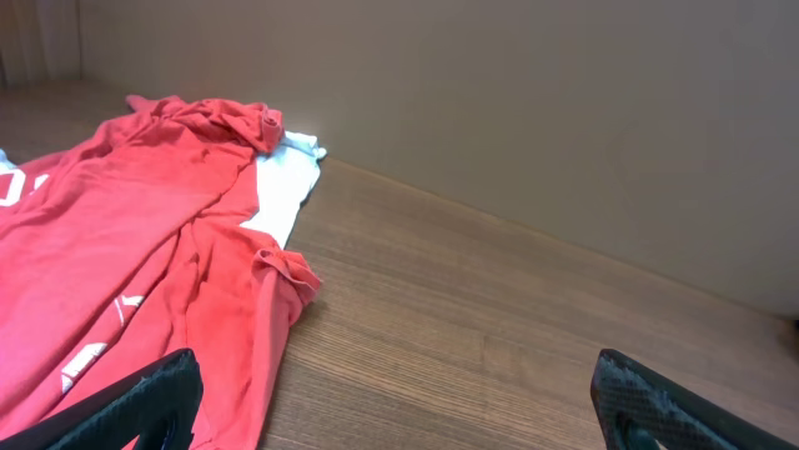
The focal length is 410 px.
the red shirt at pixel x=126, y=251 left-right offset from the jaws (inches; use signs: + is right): -7.6
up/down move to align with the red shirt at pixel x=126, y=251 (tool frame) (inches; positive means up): -2.7
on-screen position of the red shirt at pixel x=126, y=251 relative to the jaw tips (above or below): above
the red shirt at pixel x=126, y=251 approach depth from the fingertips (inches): 7.0
